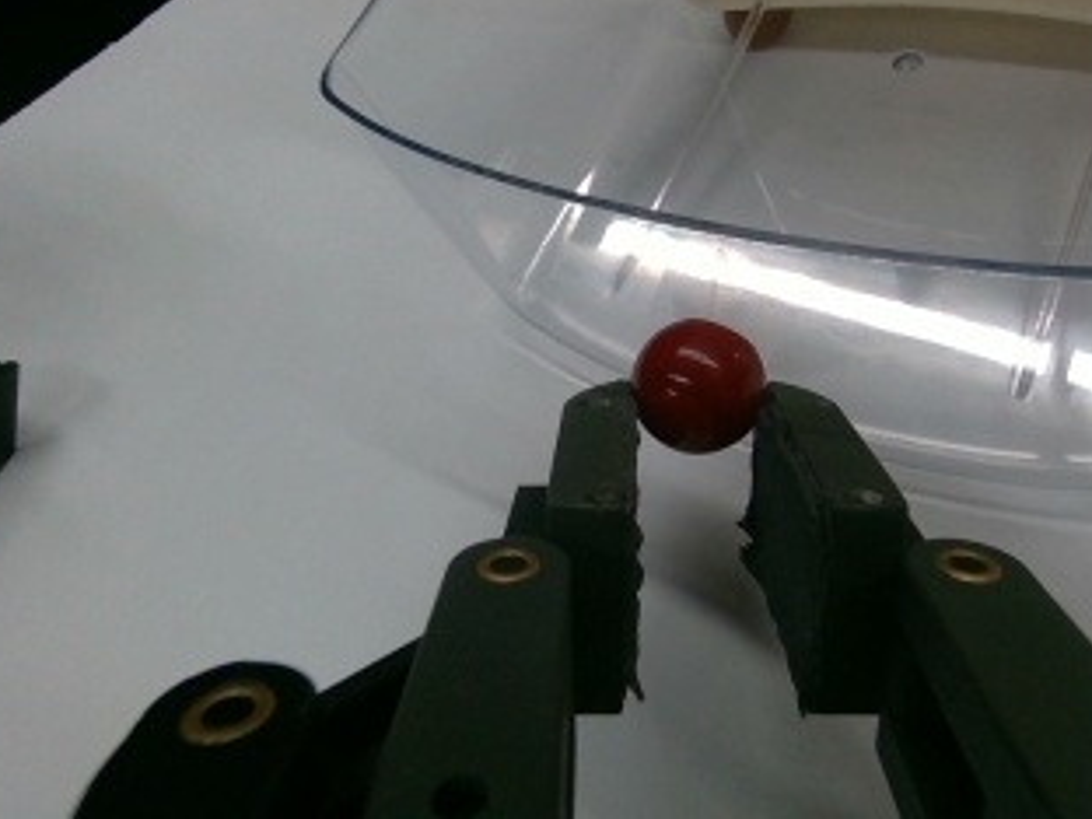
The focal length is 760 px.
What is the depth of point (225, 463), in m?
0.153
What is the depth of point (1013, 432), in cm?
12.1
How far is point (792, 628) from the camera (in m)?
0.080
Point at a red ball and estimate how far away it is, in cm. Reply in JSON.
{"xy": [698, 386], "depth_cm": 9.1}
